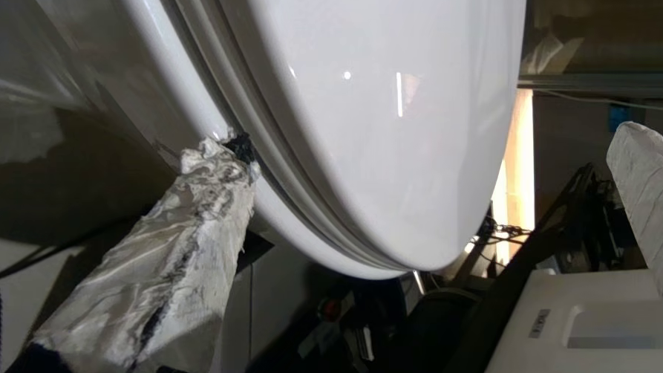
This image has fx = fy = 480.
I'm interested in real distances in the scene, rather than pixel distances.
* **the spot at pixel [110, 211] to the spot at pixel [496, 117] straight line:** 0.45 m
* **sensor-to-spot at pixel [110, 211] distance:** 0.59 m
* **the spot at pixel [425, 204] z-depth:** 0.28 m
* **farther from lens, the spot at pixel [64, 146] or the spot at pixel [528, 311]:** The spot at pixel [64, 146]
* **the spot at pixel [496, 117] camera distance:** 0.38 m
* **3D distance between the spot at pixel [425, 204] and the spot at pixel [528, 311]:** 0.22 m
